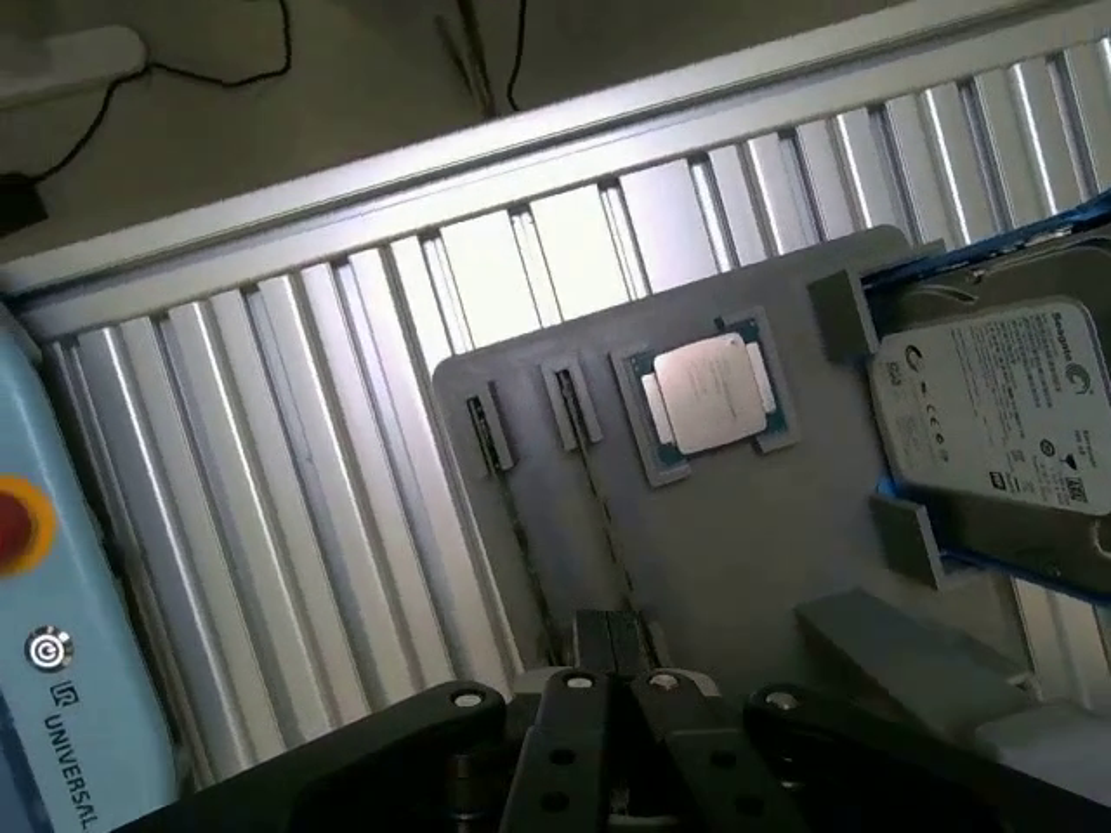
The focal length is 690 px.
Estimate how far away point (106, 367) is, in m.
0.288
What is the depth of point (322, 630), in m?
0.294
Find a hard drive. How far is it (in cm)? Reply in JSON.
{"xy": [990, 365], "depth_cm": 20.4}
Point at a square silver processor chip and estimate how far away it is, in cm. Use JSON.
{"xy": [707, 382], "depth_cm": 27.2}
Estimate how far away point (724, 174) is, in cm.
29.1
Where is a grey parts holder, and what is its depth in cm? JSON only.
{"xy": [712, 547], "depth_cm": 28.8}
